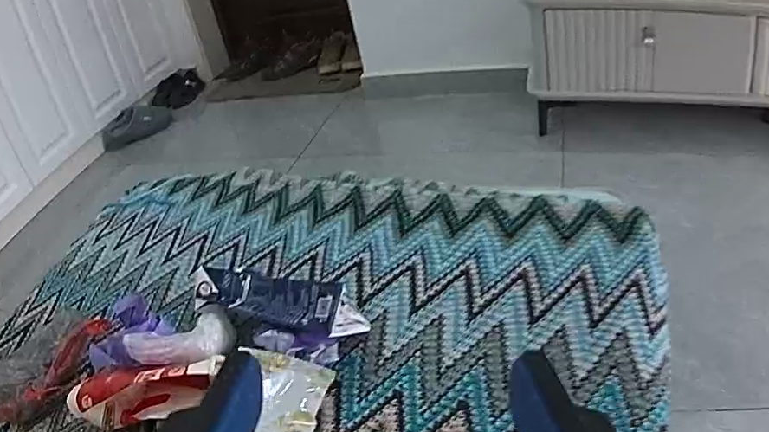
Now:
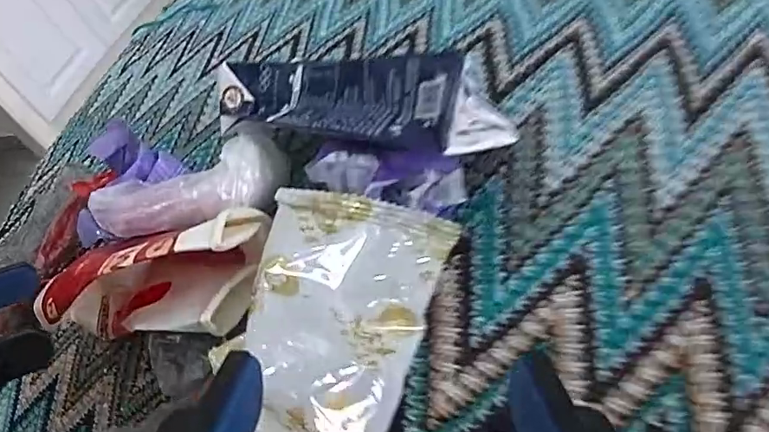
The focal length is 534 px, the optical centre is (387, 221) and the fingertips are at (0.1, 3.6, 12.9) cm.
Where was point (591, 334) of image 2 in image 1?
[401, 427]
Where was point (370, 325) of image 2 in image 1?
[289, 419]
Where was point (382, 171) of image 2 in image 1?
[296, 342]
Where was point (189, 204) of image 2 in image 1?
[183, 350]
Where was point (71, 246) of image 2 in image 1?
[73, 366]
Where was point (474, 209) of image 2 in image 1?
[344, 365]
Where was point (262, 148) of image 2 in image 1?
[223, 322]
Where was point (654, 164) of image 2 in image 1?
[444, 343]
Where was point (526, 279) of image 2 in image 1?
[369, 401]
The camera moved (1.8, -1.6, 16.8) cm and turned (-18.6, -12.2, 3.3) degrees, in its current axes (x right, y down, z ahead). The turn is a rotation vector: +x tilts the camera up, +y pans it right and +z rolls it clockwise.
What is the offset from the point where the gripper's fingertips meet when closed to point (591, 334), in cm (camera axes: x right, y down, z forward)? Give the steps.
Match in image 1: (401, 427)
Lens distortion: too large to triangulate
Estimated depth ≈ 15.3 cm
Right of the camera ≈ 6.3 cm
Down from the camera ≈ 3.5 cm
Offset = (right, down, depth) − fingertips = (6.3, 3.5, 15.3) − (0.1, 3.6, 12.9) = (6.2, -0.1, 2.4) cm
Between the fingers? no
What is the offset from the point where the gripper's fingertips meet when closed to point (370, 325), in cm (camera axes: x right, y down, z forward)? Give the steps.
Match in image 1: (289, 419)
Lens distortion: too large to triangulate
Estimated depth ≈ 16.3 cm
Right of the camera = (x − centre x) × depth ÷ focal length = (370 − 387) × 16.3 ÷ 534 = -0.5 cm
Down from the camera = (y − centre y) × depth ÷ focal length = (325 − 221) × 16.3 ÷ 534 = 3.2 cm
Offset = (right, down, depth) − fingertips = (-0.5, 3.2, 16.3) − (0.1, 3.6, 12.9) = (-0.6, -0.4, 3.4) cm
Between the fingers? no
